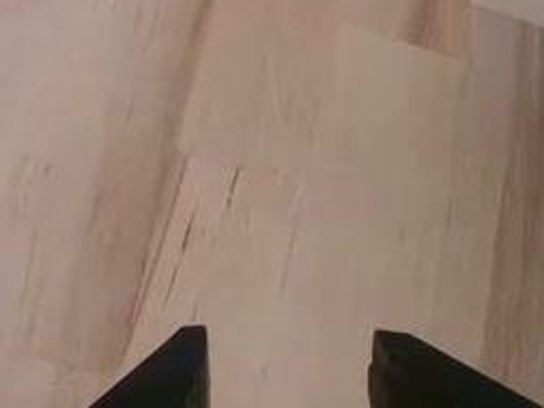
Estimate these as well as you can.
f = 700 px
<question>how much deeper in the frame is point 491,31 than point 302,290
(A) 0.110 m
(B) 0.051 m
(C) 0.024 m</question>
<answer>(B)</answer>
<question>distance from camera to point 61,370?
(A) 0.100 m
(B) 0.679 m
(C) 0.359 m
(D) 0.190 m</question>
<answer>(D)</answer>
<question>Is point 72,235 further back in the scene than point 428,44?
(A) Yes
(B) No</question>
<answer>(B)</answer>
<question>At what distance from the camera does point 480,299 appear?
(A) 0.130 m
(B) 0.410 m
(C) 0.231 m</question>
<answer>(C)</answer>
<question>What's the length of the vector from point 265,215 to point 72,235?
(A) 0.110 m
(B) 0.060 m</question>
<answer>(B)</answer>
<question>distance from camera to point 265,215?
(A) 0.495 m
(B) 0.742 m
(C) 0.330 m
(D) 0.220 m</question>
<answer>(D)</answer>
